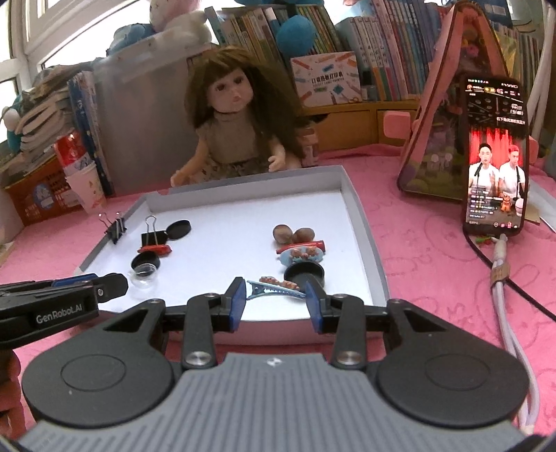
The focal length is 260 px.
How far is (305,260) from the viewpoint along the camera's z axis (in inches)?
8.79

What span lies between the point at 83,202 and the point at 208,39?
1.358 ft

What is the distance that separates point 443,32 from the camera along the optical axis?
20.5cm

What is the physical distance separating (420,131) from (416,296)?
0.183 metres

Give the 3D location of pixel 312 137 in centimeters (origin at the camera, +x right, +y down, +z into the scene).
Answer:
(6.1, -13.5, 39.7)

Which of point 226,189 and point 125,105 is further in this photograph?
point 125,105

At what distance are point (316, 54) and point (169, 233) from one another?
39.4 centimetres

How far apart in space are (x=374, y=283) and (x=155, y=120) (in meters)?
0.469

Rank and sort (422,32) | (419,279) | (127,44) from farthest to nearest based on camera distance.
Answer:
(127,44) > (422,32) > (419,279)

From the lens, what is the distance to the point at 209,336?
0.068m

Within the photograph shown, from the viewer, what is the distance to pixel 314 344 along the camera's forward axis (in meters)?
0.163

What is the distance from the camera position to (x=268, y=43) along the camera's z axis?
404mm

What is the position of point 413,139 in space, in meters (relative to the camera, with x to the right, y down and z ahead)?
(0.163, -0.097, 0.264)

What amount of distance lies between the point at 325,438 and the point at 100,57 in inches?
26.16

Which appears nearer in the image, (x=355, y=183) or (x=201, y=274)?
(x=201, y=274)

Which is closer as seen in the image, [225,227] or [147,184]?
[225,227]

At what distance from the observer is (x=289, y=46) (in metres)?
0.377

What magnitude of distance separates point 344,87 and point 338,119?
61 mm

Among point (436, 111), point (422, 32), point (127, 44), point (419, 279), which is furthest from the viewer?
point (127, 44)

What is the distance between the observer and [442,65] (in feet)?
0.635

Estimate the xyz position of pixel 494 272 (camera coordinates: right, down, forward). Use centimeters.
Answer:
(18.5, 4.3, 15.7)

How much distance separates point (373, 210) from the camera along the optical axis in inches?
11.31

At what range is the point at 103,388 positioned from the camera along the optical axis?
0.038 metres
